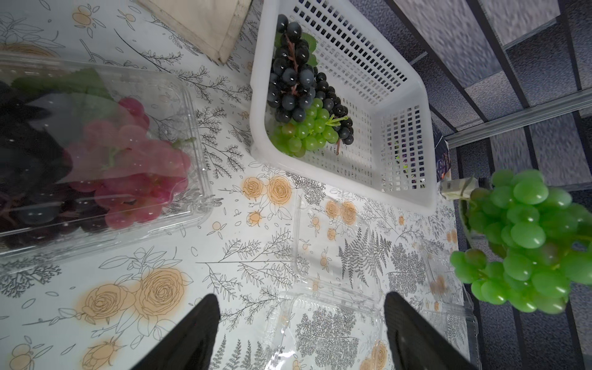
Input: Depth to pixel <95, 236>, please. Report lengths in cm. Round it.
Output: Maybe 18 cm.
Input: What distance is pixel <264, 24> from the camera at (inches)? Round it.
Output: 8 in.
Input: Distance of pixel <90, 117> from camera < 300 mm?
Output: Yes.
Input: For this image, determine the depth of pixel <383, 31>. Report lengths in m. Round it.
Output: Its depth is about 0.44 m.
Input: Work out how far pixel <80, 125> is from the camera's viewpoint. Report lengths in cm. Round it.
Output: Its depth is about 14 cm.
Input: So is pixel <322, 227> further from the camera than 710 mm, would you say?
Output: No.
